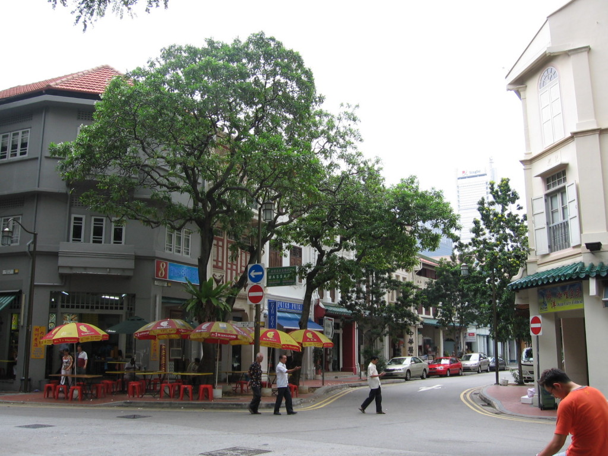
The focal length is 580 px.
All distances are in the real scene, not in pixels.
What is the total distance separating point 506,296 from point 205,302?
57.4 ft

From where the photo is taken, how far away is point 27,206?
2362cm

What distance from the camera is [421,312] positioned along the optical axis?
5906 centimetres

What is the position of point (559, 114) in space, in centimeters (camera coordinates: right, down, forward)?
(766, -342, 1753)

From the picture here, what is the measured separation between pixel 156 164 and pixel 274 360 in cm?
1645

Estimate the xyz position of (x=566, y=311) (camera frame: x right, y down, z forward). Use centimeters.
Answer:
(792, 252, 1762)

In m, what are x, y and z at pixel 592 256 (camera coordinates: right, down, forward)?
(7.73, 0.77, 15.63)

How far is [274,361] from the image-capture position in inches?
1316

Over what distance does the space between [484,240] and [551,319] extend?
13.0 m

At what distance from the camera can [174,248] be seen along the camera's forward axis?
2602 cm

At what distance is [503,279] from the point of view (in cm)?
3056

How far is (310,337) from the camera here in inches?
875

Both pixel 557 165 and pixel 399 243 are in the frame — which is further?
pixel 399 243

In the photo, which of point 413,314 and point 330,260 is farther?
point 413,314

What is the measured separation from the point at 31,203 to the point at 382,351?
3041cm

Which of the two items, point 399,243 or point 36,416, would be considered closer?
point 36,416

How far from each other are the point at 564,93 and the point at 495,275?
15.2 metres

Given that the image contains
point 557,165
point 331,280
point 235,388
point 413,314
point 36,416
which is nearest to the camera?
point 36,416

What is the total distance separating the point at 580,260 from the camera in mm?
16109

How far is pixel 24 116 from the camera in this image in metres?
24.5

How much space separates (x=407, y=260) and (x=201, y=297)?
378 inches

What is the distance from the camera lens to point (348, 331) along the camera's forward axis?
43.7 metres

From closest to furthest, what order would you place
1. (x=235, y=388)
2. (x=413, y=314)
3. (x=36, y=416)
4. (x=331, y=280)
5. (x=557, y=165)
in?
(x=36, y=416) < (x=557, y=165) < (x=235, y=388) < (x=331, y=280) < (x=413, y=314)
